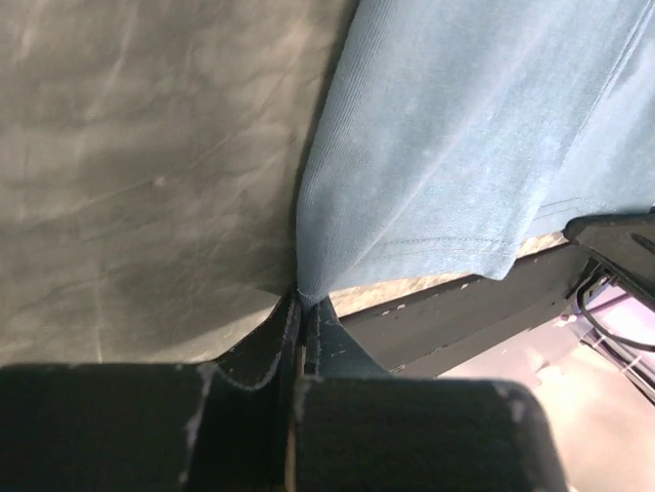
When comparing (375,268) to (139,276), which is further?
(375,268)

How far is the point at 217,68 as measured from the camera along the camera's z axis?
0.276 feet

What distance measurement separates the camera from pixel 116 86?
3.01 inches

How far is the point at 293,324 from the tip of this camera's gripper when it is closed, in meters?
0.044

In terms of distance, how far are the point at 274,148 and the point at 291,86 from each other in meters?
0.016

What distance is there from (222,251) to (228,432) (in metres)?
0.079

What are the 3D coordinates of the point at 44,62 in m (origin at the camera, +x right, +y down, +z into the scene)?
(-0.049, -0.032, 0.068)

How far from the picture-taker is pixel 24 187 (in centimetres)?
7.9

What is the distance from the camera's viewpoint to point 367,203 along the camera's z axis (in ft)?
0.422

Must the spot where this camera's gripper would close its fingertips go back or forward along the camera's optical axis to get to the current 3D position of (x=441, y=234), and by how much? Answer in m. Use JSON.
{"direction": "forward", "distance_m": 0.019}

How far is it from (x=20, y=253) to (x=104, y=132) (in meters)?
0.034

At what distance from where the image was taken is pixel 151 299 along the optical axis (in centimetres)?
11.7

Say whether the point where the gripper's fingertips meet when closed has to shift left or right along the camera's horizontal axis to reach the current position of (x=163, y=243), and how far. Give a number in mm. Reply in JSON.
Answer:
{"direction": "left", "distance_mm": 37}

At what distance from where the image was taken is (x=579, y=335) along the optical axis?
0.667 meters

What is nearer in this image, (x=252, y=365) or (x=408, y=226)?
(x=252, y=365)

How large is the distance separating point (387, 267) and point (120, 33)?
123 millimetres

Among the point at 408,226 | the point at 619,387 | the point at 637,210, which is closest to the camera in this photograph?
the point at 408,226

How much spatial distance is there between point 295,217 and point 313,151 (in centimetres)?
2.4

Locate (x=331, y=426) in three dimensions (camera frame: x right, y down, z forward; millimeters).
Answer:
(0, 14, 31)

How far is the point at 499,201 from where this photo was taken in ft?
0.565

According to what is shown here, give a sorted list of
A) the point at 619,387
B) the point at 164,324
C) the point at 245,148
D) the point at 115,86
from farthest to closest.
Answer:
the point at 619,387 > the point at 164,324 > the point at 245,148 > the point at 115,86

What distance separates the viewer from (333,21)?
0.091 metres

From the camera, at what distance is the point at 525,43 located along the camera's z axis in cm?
12.6

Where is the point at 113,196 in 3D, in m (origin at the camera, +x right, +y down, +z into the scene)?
(-0.048, -0.012, 0.090)

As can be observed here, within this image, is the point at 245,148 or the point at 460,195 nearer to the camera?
the point at 245,148

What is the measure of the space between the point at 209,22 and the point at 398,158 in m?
0.068

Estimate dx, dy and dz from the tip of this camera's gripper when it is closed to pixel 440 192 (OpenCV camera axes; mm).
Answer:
(50, -39, 4)
